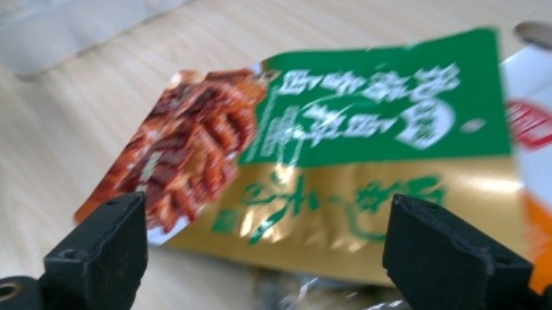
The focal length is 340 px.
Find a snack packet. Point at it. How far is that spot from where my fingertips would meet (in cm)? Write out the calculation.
Where the fingertips would meet: pixel (259, 213), depth ≈ 11.2 cm
Snack packet: pixel (276, 151), depth ≈ 19.6 cm
Ahead = object depth - fingertip depth = 19.6 - 11.2 = 8.4 cm
Right of the fingertips ≈ 1.6 cm
Down from the fingertips ≈ -2.9 cm
Straight-line distance = sqrt(ahead^2 + right^2 + down^2) = sqrt(8.4^2 + 1.6^2 + (-2.9)^2) = 9.0 cm
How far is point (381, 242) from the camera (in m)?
0.145
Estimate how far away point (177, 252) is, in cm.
20.5
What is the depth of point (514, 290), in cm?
6.3
